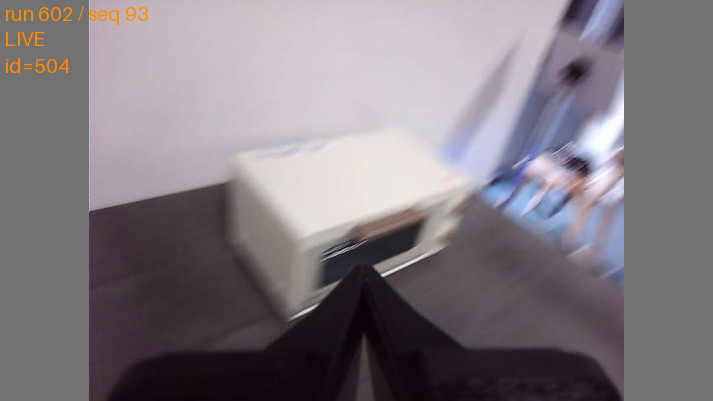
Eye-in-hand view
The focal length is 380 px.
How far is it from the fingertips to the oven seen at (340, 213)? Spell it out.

forty centimetres

